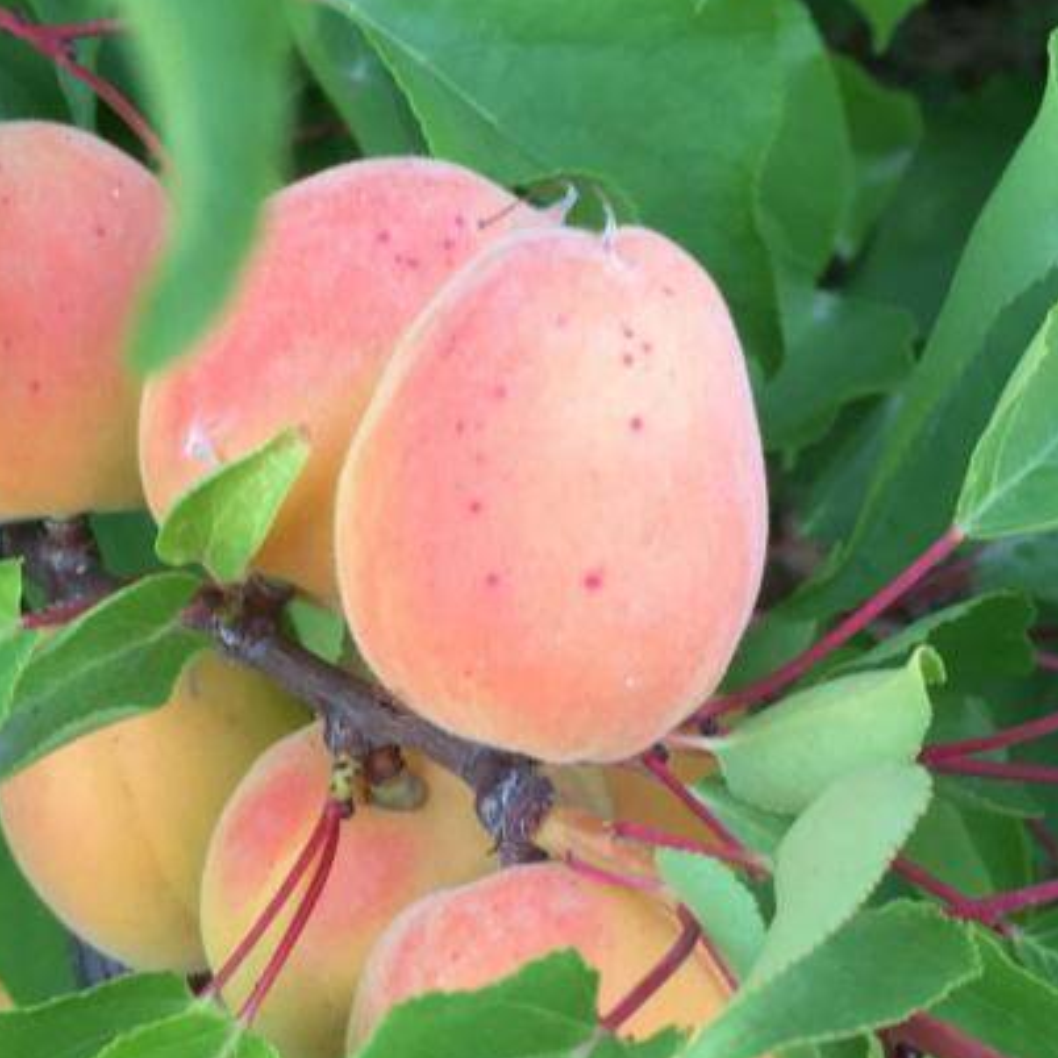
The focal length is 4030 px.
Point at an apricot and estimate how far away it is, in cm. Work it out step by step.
Position in the image: (559, 496)
Edges: (517, 748), (601, 238)
Size in pixels = √((601 − 517)² + (748 − 238)²) = 517 px
Actual size ≈ 4.8 cm
Depth = focal length × actual size ÷ size in pixels = 4030 × 4.8 ÷ 517 = 37.4 cm
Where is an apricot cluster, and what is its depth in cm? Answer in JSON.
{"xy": [443, 575], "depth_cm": 37.2}
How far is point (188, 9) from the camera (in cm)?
21.8
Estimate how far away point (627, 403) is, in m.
0.37
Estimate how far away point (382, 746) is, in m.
0.41
